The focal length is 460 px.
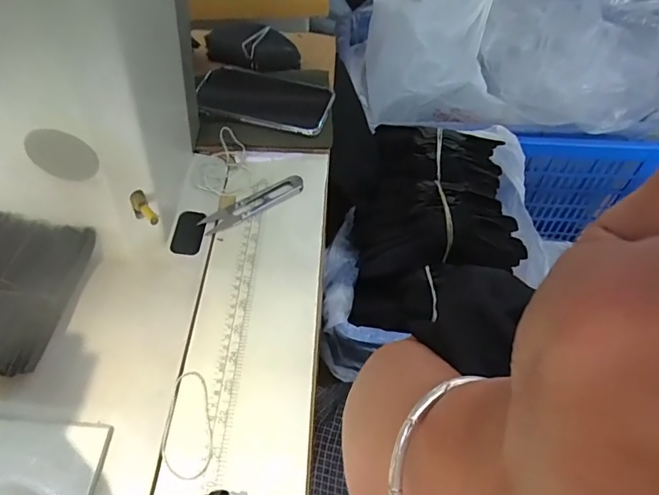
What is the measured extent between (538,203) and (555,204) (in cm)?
3.4

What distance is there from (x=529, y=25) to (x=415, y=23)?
0.194 meters

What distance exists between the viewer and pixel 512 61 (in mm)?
783

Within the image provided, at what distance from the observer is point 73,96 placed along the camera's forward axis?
296mm

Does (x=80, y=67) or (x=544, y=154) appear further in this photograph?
(x=544, y=154)

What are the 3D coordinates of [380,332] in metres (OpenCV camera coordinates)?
(0.067, 0.112, 0.600)

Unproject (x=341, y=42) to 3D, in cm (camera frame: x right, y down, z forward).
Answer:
(2.7, -45.2, 100.2)

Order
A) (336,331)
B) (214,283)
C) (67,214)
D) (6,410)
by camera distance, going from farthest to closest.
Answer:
(336,331) > (214,283) > (67,214) > (6,410)

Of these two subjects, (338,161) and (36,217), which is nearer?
(36,217)

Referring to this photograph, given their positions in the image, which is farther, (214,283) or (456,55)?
(456,55)

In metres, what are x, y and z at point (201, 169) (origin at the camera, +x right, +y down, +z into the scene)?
(-0.144, -0.088, 0.512)

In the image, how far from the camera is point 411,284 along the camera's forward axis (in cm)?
60.5

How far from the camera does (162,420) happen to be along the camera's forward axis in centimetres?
35.8

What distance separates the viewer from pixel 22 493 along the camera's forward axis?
0.306m

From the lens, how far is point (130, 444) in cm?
34.5

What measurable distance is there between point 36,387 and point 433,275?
0.466 meters

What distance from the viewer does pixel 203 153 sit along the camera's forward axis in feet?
1.743

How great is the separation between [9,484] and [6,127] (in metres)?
0.240

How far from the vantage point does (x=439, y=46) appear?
793mm

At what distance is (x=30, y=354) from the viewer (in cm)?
33.8

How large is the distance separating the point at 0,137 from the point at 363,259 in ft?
1.338

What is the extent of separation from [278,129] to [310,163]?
0.181ft

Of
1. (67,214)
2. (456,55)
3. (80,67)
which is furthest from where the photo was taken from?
(456,55)
